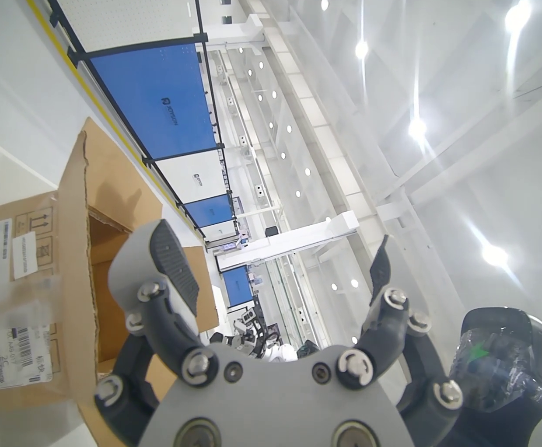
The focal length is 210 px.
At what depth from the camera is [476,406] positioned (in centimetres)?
29.3

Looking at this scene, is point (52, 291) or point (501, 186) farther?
point (501, 186)

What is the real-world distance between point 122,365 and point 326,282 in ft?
24.709

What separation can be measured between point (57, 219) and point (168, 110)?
2616 mm

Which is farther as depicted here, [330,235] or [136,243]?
[330,235]

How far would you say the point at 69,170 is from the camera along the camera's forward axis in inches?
8.28

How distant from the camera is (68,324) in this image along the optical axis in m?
0.194

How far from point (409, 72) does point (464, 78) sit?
1068 millimetres

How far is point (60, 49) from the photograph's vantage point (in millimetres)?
1487

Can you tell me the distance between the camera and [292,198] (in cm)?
785.3

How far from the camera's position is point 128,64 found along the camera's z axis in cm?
182.9

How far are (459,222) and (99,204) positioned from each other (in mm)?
5125

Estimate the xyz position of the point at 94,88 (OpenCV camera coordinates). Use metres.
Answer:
(-1.694, -1.295, 1.919)

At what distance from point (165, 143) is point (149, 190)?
2.672 m

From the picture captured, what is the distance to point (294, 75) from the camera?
6.344 meters

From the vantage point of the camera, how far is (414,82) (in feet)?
12.385

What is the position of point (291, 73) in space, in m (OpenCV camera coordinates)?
(0.625, -4.666, 6.360)

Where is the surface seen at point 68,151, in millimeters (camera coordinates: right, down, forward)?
(-1429, -506, 1422)

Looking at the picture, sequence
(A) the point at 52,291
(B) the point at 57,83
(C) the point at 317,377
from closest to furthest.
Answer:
(C) the point at 317,377
(A) the point at 52,291
(B) the point at 57,83

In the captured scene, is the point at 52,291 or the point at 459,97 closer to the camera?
the point at 52,291

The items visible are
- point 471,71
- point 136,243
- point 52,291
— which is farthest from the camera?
point 471,71

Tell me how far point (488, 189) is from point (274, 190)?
5.900 metres

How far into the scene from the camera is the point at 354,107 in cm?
509.4
